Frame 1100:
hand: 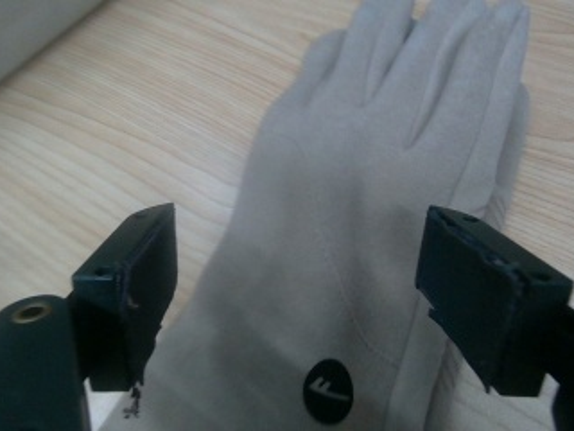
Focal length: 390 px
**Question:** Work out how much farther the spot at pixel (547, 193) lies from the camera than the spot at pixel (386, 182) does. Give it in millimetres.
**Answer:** By about 26 mm.

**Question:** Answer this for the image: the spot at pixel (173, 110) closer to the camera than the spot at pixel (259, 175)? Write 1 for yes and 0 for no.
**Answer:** 0

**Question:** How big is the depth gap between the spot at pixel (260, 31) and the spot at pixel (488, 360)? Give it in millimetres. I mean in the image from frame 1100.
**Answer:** It's 141 mm deeper.

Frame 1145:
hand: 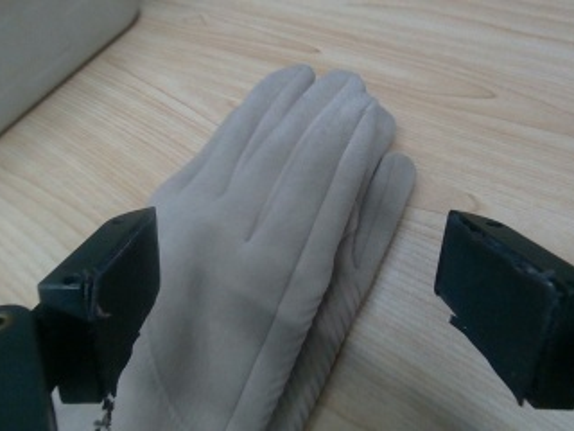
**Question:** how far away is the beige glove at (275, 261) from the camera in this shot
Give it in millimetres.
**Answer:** Roughly 132 mm from the viewpoint.

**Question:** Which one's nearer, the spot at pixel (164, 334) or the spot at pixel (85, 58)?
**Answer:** The spot at pixel (164, 334) is closer to the camera.

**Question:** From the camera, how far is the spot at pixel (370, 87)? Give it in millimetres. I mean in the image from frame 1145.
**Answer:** Roughly 211 mm.

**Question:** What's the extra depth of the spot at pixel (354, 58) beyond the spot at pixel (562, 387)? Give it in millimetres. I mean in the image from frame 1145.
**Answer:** Just about 153 mm.

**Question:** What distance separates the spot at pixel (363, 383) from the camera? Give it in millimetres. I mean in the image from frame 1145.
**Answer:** Its depth is about 138 mm.

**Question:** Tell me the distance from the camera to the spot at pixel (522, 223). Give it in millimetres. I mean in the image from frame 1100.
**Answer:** The camera is 151 mm from the spot at pixel (522, 223).

